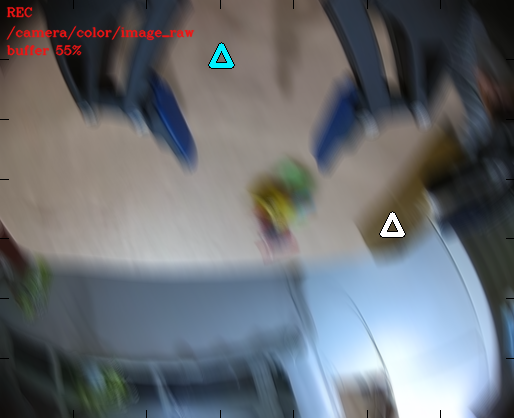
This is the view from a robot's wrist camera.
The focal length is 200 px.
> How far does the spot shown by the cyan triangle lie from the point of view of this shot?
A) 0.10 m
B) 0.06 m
A) 0.10 m
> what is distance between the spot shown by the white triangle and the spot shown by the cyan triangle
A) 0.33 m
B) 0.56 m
A) 0.33 m
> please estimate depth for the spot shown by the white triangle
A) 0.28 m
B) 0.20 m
A) 0.28 m
